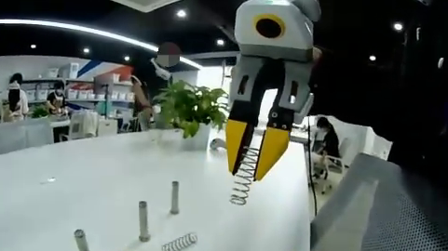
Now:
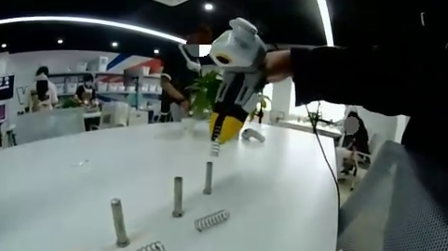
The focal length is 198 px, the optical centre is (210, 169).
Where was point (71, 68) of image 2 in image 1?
[42, 74]
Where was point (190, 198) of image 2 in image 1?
[157, 219]
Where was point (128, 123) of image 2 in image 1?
[98, 132]
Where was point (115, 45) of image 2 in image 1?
[86, 51]
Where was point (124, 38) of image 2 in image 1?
[96, 44]
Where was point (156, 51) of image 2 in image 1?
[126, 58]
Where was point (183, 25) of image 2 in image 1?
[155, 32]
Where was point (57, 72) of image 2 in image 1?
[29, 79]
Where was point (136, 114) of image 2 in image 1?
[105, 123]
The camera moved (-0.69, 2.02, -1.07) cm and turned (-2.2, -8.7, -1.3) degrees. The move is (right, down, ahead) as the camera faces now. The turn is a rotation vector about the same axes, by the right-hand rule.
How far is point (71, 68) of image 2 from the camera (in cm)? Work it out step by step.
In image 1: (42, 74)
Lens distortion: too large to triangulate
Depth by eye ≈ 309.5 cm
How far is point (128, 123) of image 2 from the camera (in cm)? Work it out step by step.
In image 1: (98, 132)
Lens distortion: too large to triangulate
Depth by eye ≈ 303.3 cm
